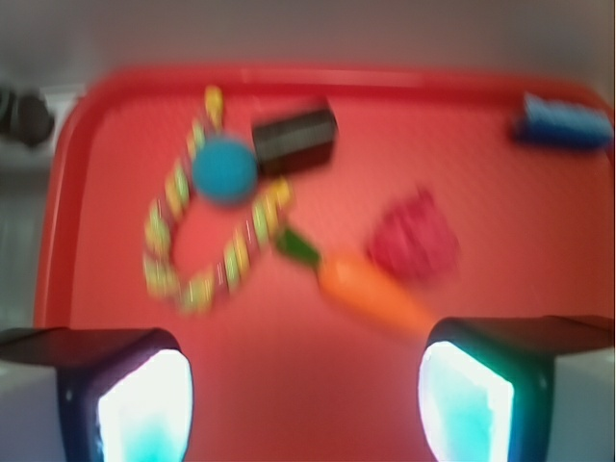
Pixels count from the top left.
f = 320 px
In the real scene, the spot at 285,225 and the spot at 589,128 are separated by 0.21 metres, point to point.
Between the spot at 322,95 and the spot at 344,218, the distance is 0.09 metres.
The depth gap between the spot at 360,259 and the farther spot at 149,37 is 0.03 metres.
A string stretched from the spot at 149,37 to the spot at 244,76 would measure 0.08 metres.
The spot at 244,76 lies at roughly 0.22 metres from the camera.
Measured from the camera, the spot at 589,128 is 0.19 metres away.
